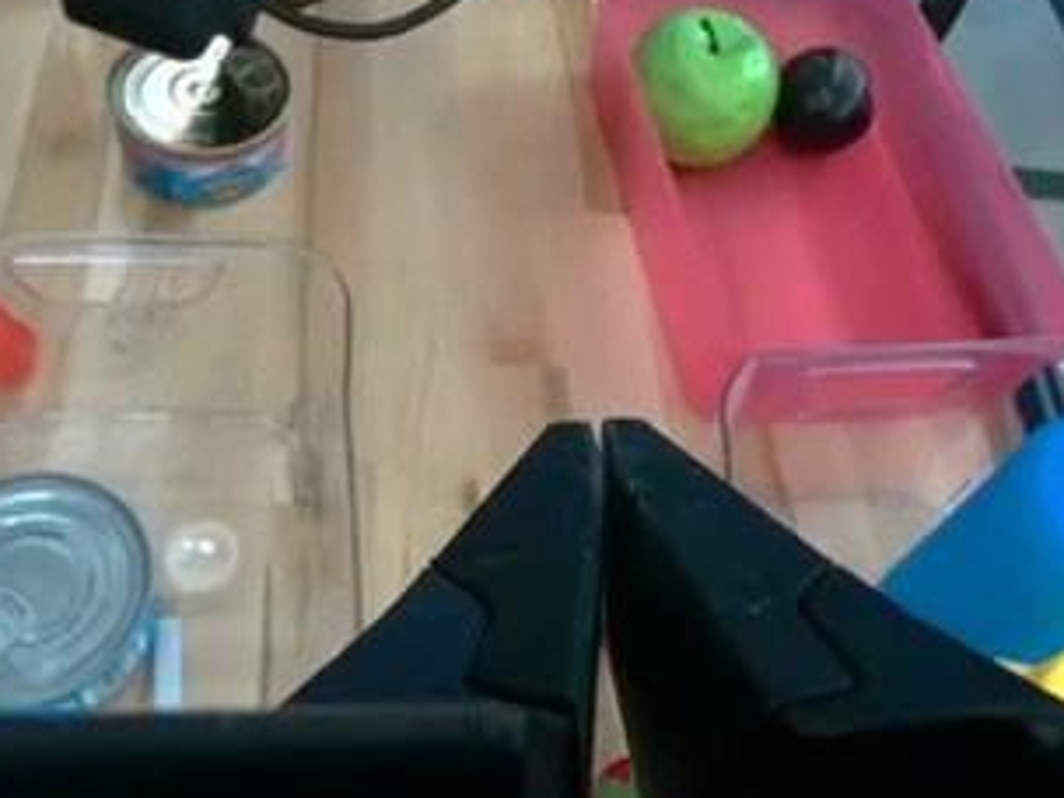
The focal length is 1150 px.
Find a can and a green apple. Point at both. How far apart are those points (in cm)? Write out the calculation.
Can: at (204, 106), depth ≈ 53.2 cm
Green apple: at (701, 57), depth ≈ 57.6 cm
Gap in the image plane ≈ 24.1 cm
Depth gap = 57.6 - 53.2 = 4.4 cm
Straight-line distance = sqrt(gap in the image plane^2 + depth gap^2) = sqrt(24.1^2 + 4.4^2) = 24.5 cm
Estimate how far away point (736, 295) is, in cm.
58.0
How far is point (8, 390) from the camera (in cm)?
47.5
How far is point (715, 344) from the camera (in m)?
0.517
